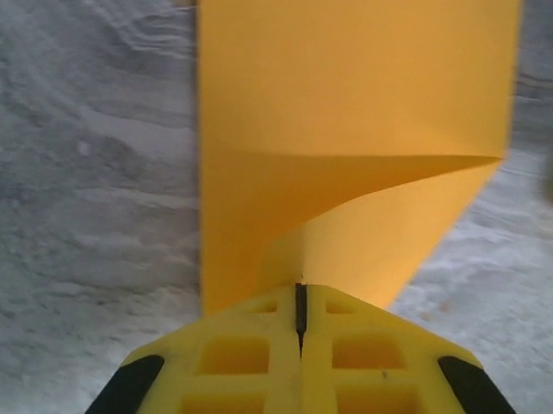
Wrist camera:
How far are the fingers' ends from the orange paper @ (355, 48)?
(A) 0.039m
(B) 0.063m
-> B
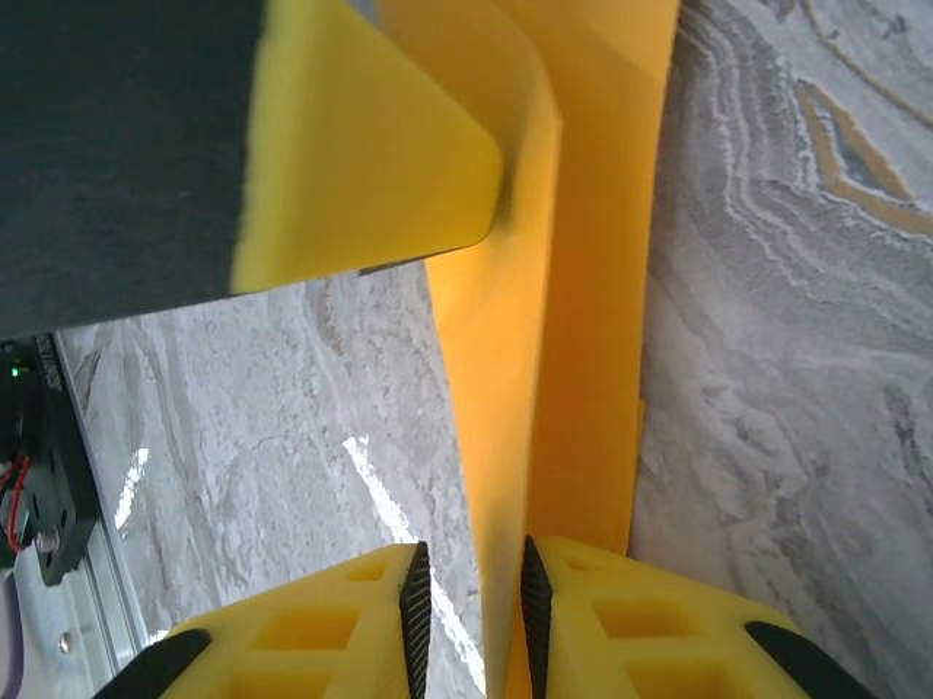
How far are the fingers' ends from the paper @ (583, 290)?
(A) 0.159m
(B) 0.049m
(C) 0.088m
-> B
